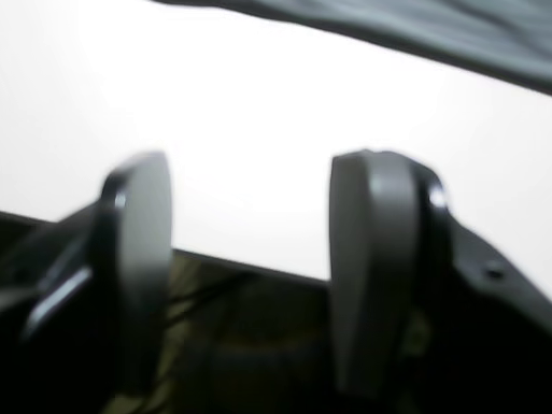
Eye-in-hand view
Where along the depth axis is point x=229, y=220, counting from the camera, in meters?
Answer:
Point x=229, y=220 sits about 0.213 m away.
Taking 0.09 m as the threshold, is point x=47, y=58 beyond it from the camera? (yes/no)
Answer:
yes
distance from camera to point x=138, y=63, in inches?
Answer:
Roughly 8.9 in from the viewpoint.
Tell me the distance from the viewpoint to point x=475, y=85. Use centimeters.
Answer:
It's roughly 24.4 cm from the lens.
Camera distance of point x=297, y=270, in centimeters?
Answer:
Approximately 21.1 cm.
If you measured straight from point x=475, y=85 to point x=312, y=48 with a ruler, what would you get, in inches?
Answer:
About 2.7 in, straight-line.
